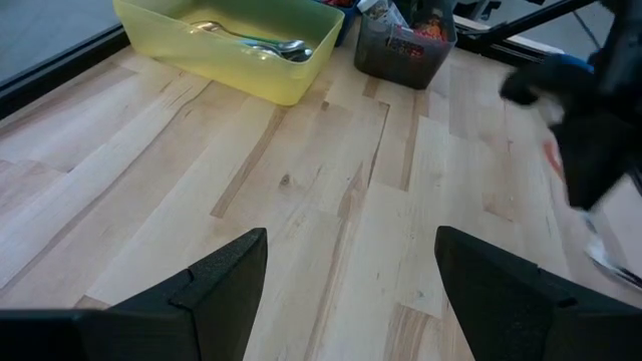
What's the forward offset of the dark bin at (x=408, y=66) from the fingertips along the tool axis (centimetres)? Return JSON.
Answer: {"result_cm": 41}
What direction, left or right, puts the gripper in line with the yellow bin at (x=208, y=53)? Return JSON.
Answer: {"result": "left"}
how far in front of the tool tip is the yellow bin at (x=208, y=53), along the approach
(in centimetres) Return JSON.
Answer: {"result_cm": 32}
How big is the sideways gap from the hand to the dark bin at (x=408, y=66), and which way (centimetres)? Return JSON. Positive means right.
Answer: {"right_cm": 11}
